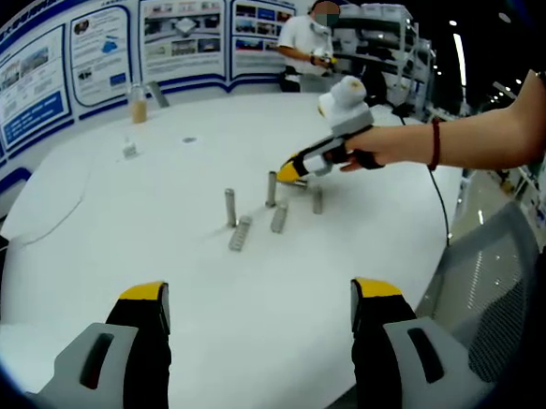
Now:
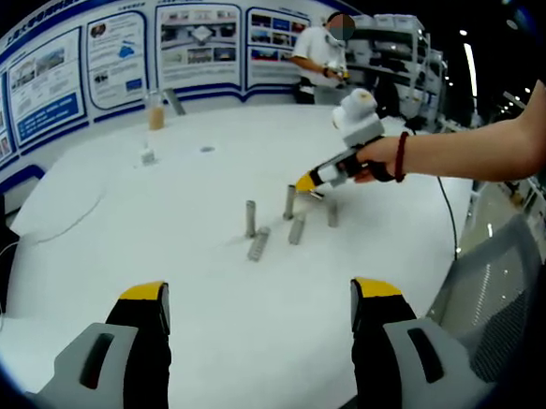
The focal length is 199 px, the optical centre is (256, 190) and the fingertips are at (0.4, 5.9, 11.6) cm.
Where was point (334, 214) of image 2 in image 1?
[319, 201]
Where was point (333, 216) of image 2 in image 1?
[318, 203]
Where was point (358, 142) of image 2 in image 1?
[346, 132]
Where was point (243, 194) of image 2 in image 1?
[225, 183]
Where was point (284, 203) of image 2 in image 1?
[266, 191]
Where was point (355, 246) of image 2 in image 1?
[342, 234]
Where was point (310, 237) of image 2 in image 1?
[294, 225]
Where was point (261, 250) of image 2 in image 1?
[243, 239]
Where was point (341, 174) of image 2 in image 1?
[328, 164]
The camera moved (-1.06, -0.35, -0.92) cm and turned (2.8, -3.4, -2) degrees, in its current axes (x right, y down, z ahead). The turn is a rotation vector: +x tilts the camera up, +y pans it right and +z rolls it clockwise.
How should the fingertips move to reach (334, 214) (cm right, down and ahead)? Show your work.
In image 1: (319, 201)
Lens distortion: small
With the camera's turn undone = (319, 201) rotated by (-2.8, 3.4, 2) degrees = (332, 214)
Parallax in x = 332 - 334 = -2 px, too small to triangulate
Estimated depth ≈ 30.8 cm
Right of the camera ≈ 13.0 cm
Down from the camera ≈ 4.1 cm
From the fingertips = (right, down, depth) - fingertips = (13.0, 4.1, 30.8) - (0.4, 5.9, 11.6) = (12.6, -1.8, 19.2) cm
Would closing now pinch that exact spot? no
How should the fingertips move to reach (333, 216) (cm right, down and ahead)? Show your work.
In image 1: (318, 203)
Lens distortion: small
With the camera's turn undone = (318, 203) rotated by (-2.8, 3.4, 2) degrees = (331, 216)
Parallax in x = 331 - 333 = -2 px, too small to triangulate
Estimated depth ≈ 30.5 cm
Right of the camera ≈ 12.7 cm
Down from the camera ≈ 4.3 cm
From the fingertips = (right, down, depth) - fingertips = (12.7, 4.3, 30.5) - (0.4, 5.9, 11.6) = (12.3, -1.6, 18.9) cm
Would closing now pinch that exact spot? no
